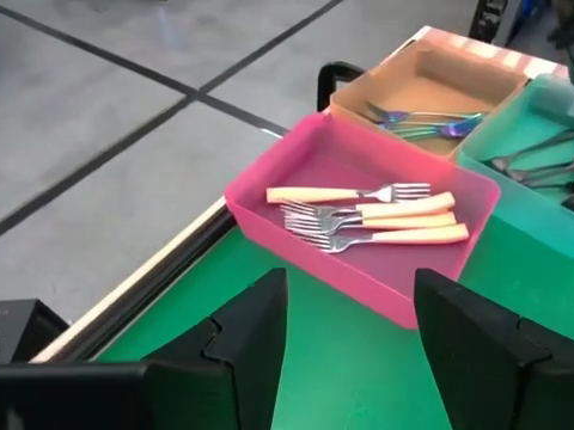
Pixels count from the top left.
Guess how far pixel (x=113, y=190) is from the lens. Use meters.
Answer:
1.756
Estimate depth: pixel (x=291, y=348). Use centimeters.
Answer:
37.7
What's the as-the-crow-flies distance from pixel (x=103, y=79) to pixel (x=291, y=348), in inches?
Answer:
95.8
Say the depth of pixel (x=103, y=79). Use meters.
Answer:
2.353
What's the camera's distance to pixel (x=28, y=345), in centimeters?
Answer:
72.5
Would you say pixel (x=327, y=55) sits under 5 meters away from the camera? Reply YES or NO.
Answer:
YES.
